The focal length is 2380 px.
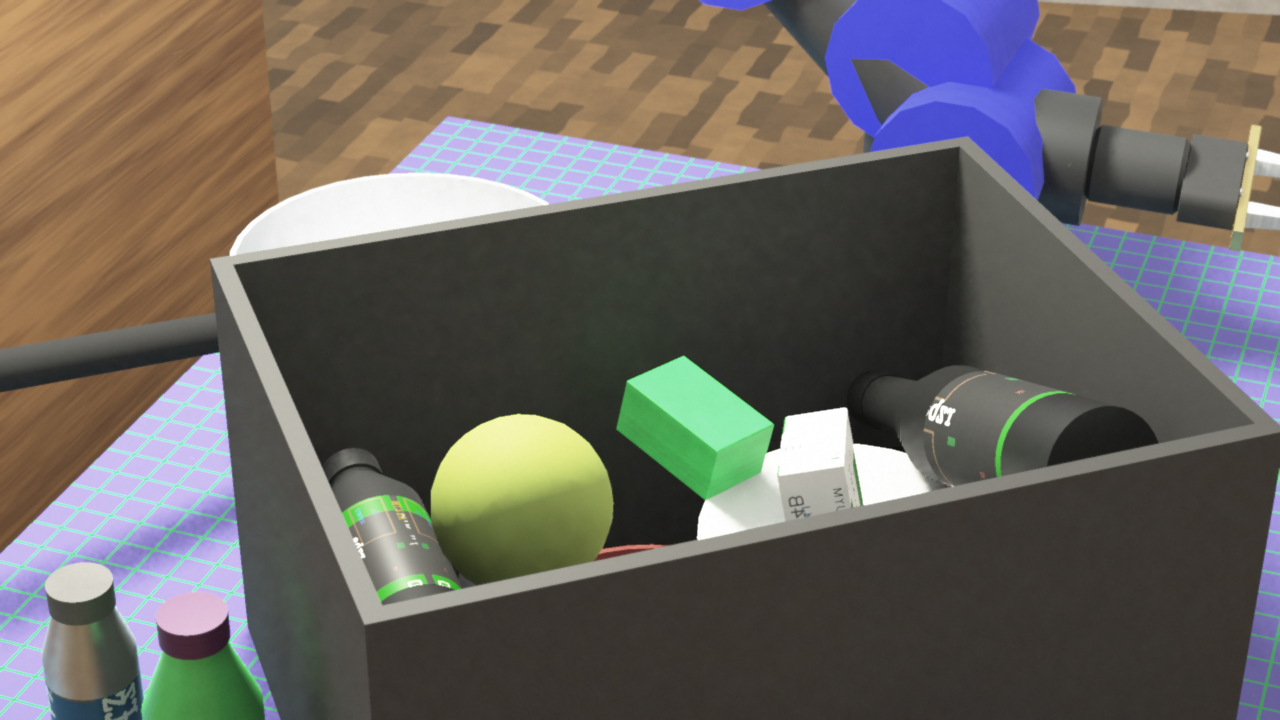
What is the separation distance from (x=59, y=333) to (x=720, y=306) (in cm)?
57.5

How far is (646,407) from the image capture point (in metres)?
1.162

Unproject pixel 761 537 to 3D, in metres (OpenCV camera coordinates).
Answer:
(0.048, 0.070, 0.940)

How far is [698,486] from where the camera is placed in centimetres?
115.3

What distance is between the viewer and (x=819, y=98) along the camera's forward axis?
3.763m

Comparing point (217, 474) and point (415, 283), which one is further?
point (217, 474)

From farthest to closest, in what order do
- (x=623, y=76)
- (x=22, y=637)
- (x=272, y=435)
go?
(x=623, y=76) > (x=22, y=637) > (x=272, y=435)

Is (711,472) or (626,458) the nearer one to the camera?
(711,472)

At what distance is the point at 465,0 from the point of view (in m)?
4.096

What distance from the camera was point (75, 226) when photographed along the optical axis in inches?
63.26

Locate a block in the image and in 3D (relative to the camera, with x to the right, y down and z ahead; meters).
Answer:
(694, 427), at (0.026, 0.032, 1.146)

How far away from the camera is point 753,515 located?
45.59 inches

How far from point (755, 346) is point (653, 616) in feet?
1.121

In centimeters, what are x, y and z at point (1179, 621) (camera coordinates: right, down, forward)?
(23.6, 11.5, 104.3)

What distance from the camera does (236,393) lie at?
1.125 meters

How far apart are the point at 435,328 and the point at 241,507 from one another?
13.1 cm

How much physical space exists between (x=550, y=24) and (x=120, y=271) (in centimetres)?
239.8

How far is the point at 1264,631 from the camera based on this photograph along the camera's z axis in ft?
4.089
